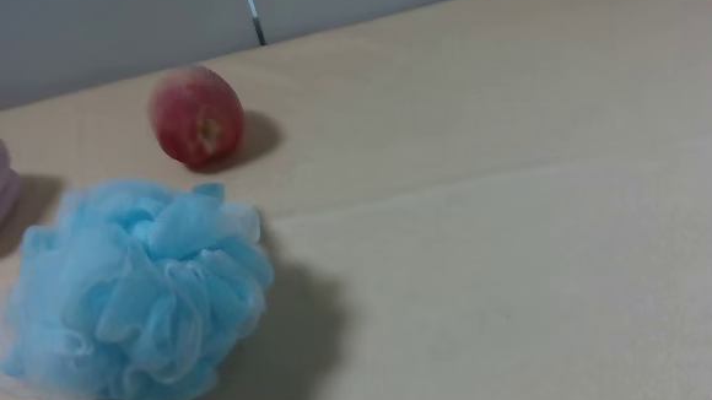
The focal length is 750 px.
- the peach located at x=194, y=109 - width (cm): 6.4
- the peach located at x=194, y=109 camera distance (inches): 21.1
